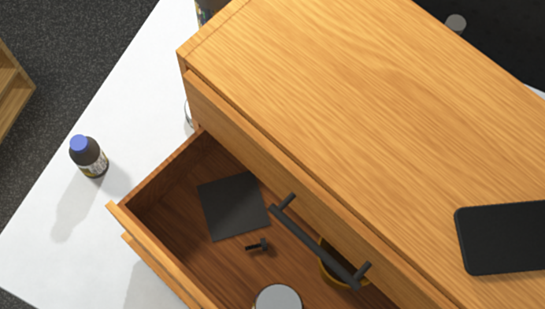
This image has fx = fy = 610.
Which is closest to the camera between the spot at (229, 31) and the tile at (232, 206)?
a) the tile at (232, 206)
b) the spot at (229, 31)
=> b
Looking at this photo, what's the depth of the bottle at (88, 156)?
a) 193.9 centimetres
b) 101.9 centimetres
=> b
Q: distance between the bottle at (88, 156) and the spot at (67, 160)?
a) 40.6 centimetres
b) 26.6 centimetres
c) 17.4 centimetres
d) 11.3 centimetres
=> d
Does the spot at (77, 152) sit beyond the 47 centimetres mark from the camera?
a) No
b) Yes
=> b
